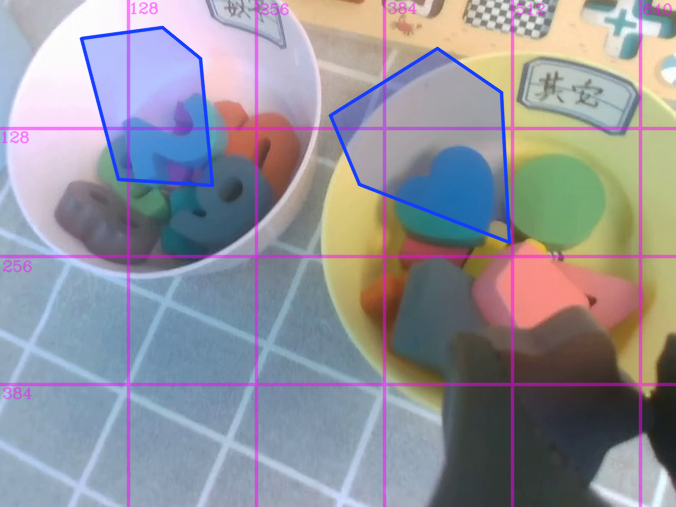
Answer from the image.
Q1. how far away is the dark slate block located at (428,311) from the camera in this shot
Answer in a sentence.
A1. The z-distance from the camera to the dark slate block located at (428,311) is 8.0 in.

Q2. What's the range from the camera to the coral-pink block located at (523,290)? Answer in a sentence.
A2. The estimated depth of the coral-pink block located at (523,290) from the camera is 7.9 in.

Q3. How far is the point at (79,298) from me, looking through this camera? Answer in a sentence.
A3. In camera coordinates, the point at (79,298) has a depth of 10.7 in.

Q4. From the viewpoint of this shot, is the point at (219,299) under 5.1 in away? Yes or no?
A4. No

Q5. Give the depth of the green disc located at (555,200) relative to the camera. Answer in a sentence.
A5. The green disc located at (555,200) has a depth from the camera of 8.9 in.

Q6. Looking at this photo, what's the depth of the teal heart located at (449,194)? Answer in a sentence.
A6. The teal heart located at (449,194) sits 8.8 in from the camera.

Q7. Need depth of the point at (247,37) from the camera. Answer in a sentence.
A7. Looking through the camera, the point at (247,37) is about 10.2 in away.

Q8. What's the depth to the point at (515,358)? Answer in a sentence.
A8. From the look of it, the point at (515,358) is 4.7 in from the camera.

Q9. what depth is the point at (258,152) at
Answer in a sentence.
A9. The distance between the lens and the point at (258,152) is 10.1 in.

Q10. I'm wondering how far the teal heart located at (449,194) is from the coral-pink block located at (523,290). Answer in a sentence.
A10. distance from the coral-pink block located at (523,290) to the teal heart located at (449,194) is roughly 1.7 in

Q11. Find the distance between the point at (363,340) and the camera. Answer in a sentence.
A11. The depth of the point at (363,340) is 7.9 in.

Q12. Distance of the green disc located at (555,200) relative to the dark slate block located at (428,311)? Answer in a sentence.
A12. The distance of the dark slate block located at (428,311) from the green disc located at (555,200) is about 2.6 in.

